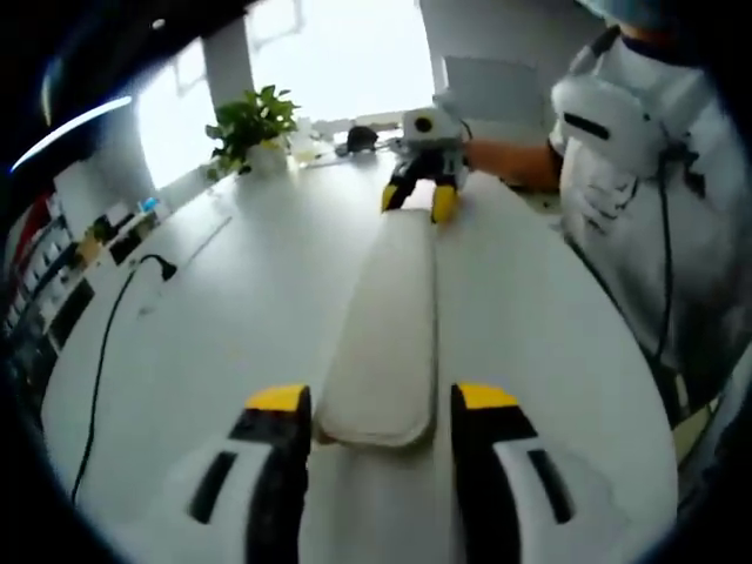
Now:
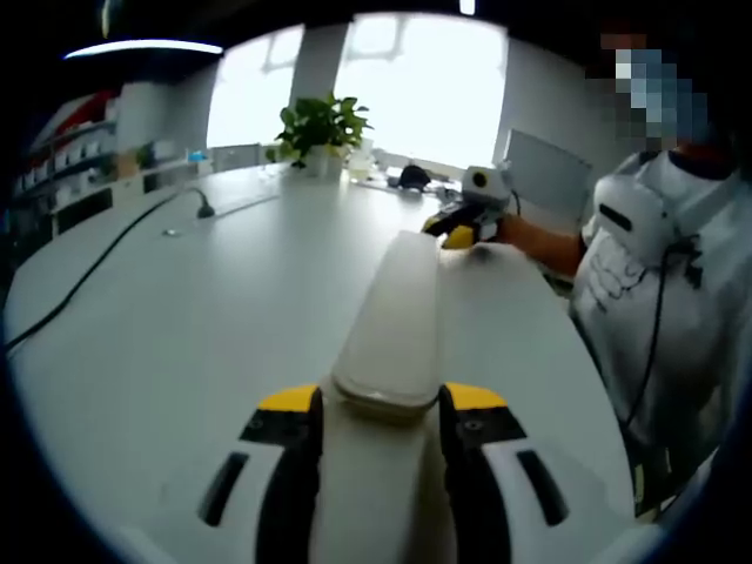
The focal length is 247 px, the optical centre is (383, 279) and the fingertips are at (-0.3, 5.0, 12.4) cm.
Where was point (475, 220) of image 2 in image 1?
[444, 172]
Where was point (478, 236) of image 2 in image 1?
[457, 189]
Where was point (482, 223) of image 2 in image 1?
[453, 173]
